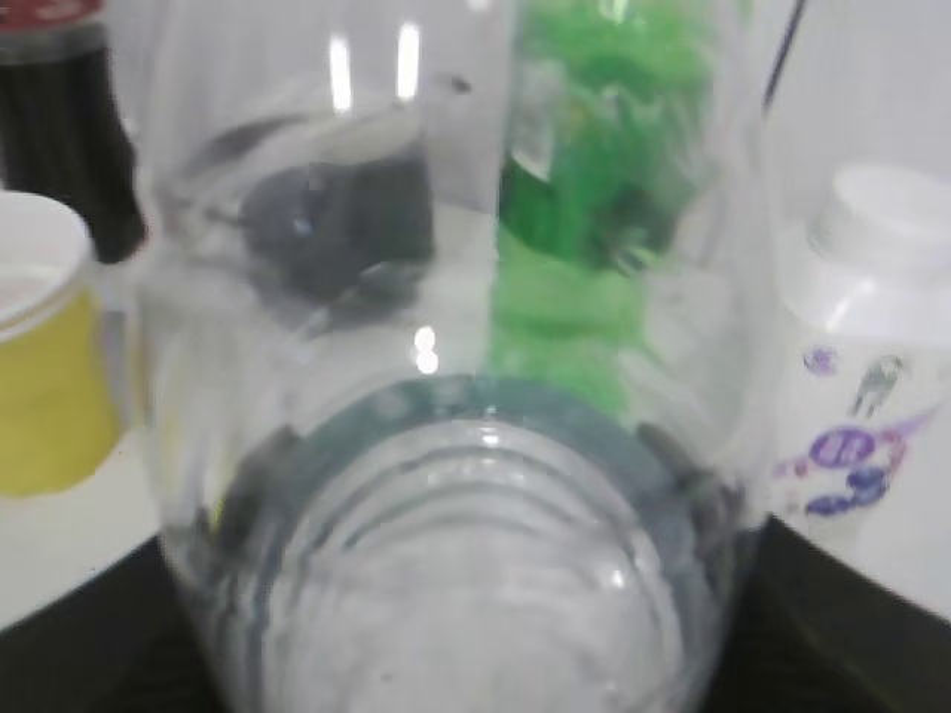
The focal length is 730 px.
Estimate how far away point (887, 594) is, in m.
0.072
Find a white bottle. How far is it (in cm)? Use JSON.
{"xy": [864, 274], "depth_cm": 19.8}
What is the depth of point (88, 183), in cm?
31.0
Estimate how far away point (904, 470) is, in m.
0.244
